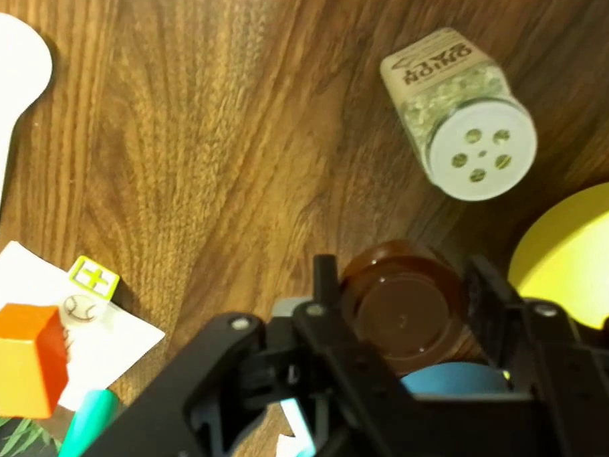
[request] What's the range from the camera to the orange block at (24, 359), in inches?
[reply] 10.2 in
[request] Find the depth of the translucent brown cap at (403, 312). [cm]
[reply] 16.1 cm
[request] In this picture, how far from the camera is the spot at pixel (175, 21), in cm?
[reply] 25.5 cm
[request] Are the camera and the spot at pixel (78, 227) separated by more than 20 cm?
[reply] Yes
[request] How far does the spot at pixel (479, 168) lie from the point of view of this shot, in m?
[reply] 0.187 m
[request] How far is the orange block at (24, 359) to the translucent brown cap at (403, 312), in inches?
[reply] 8.2 in
